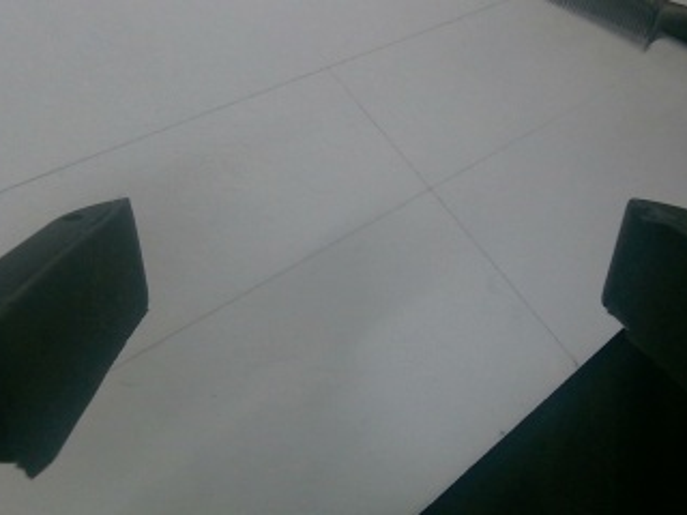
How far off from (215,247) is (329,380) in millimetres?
75

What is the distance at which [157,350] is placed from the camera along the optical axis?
0.587 ft

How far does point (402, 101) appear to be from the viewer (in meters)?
0.26

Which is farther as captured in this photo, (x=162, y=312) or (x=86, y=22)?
(x=86, y=22)

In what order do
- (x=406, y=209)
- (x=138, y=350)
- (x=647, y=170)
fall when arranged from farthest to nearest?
(x=647, y=170)
(x=406, y=209)
(x=138, y=350)

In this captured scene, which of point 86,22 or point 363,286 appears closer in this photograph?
point 363,286

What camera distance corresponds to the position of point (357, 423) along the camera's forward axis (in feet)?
0.59

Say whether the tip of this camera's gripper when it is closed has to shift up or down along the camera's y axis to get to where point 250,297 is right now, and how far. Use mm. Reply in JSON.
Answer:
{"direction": "down", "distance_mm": 21}

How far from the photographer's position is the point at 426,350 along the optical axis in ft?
0.65

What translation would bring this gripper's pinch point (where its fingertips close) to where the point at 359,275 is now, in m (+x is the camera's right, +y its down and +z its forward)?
(0.002, 0.013, 0.100)

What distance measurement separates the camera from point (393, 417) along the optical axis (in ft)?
0.60

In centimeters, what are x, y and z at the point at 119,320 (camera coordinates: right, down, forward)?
(-3.9, 1.1, 8.0)

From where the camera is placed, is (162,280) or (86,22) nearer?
(162,280)

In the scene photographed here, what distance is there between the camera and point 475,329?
0.21m

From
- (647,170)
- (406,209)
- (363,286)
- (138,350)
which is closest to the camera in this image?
(138,350)

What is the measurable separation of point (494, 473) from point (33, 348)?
17.1 cm

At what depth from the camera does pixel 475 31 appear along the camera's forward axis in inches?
11.65

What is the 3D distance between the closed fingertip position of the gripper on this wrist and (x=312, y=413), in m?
0.10

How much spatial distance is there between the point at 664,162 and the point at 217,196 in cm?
25.7

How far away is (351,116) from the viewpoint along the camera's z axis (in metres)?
0.25

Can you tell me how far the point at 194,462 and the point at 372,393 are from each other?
70mm

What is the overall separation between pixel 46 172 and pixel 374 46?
0.612 feet

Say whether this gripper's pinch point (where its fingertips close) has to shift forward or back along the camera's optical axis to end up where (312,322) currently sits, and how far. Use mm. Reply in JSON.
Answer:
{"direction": "forward", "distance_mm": 87}

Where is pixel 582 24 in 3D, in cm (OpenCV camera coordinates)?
(16.5, -16.1, 31.9)

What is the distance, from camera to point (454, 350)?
200mm

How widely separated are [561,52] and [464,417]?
24.6cm

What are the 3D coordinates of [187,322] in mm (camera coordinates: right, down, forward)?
(-62, 26, 186)
